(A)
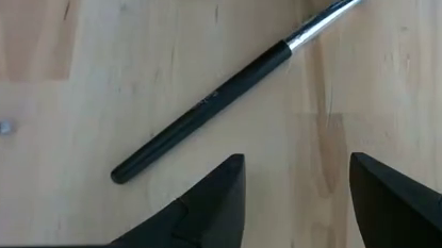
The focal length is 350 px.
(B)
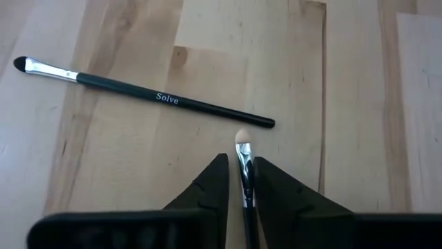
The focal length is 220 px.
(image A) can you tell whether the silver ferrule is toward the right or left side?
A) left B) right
B) right

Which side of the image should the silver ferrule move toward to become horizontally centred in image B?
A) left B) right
B) right

